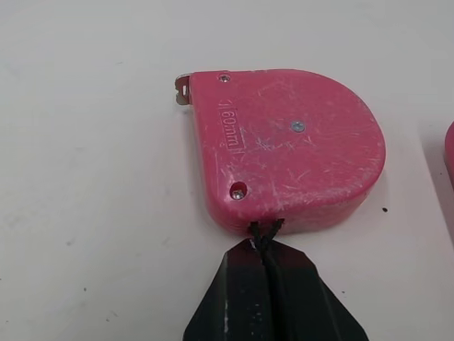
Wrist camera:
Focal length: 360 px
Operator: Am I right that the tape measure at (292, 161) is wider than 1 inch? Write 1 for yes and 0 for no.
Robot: 1
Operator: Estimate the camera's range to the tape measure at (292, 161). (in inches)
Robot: Approximately 3.9 inches.
